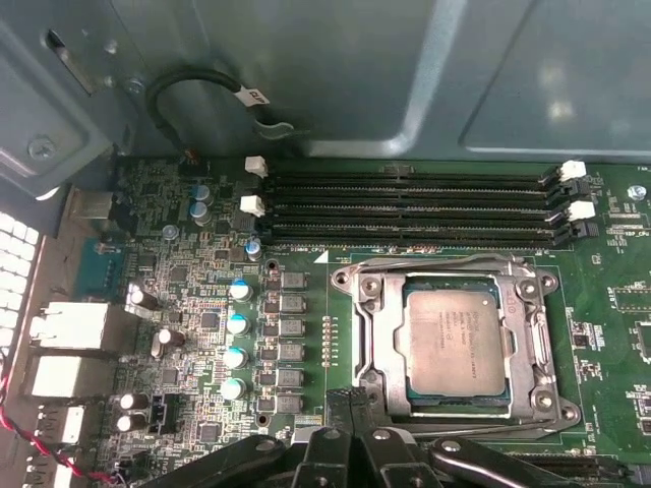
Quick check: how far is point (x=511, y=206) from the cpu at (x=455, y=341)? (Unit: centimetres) 7.3 centimetres
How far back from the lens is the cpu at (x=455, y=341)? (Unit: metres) 0.167 metres
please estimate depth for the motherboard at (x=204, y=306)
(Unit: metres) 0.181 metres
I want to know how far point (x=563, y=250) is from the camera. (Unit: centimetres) 18.8 centimetres
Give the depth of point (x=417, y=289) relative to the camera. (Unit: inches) 7.1 inches
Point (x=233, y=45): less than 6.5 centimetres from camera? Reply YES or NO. NO
